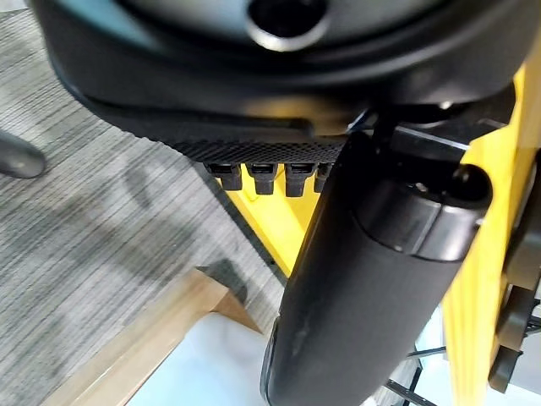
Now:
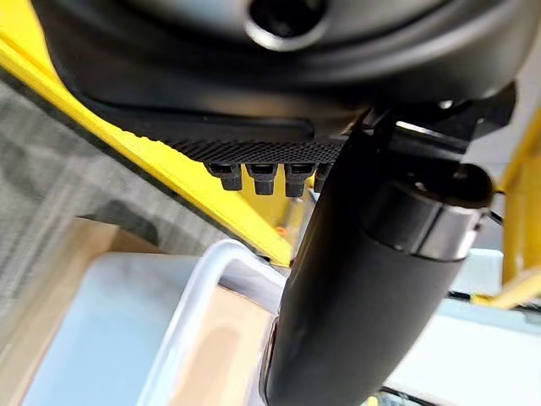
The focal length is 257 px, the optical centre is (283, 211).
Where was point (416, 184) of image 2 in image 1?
on the gripper
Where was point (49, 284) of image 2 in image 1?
[156, 324]
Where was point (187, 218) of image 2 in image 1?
[274, 287]
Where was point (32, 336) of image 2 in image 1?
[128, 372]
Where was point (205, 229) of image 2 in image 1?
hidden
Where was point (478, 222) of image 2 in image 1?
on the gripper
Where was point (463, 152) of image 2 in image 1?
on the gripper
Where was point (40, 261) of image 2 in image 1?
[156, 299]
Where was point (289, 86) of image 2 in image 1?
on the gripper
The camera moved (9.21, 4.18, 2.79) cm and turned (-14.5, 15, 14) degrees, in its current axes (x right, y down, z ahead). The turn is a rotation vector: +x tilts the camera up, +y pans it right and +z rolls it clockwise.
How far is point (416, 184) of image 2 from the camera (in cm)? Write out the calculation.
Same point in image 1: it moves with the camera, so can't triangulate
Depth ≈ 6.0 cm
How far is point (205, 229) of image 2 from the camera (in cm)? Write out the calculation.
Same point in image 1: hidden, so can't triangulate
Depth ≈ 92.7 cm
